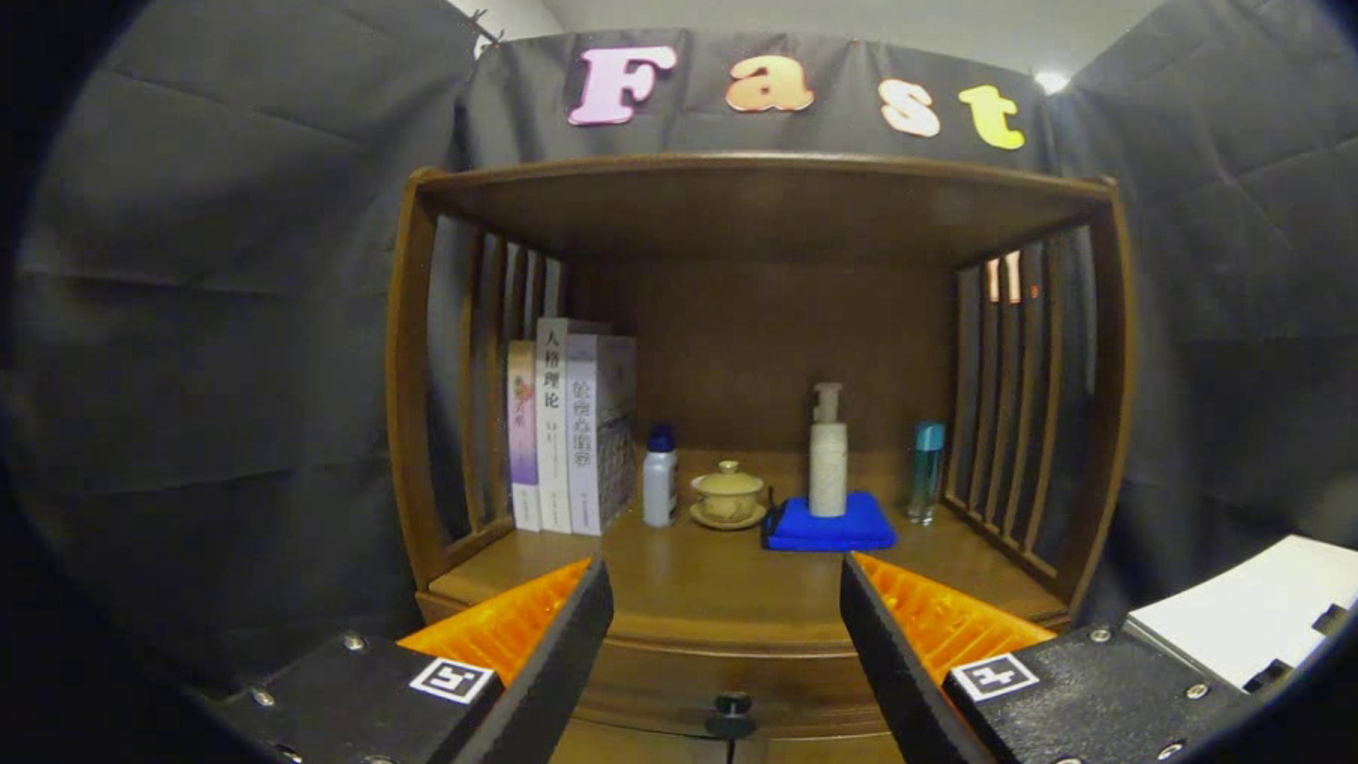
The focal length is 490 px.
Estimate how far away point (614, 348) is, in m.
0.532
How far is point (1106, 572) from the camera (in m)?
0.807
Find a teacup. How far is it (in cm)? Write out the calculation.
Pixel: (728, 494)
Endpoints: (692, 494), (766, 494)
Size in the image = 766 - 692 = 74 px
Actual size ≈ 8.0 cm
Depth = focal length × actual size / size in the image = 490 × 8.0 / 74 = 53.0 cm
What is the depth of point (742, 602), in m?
0.357
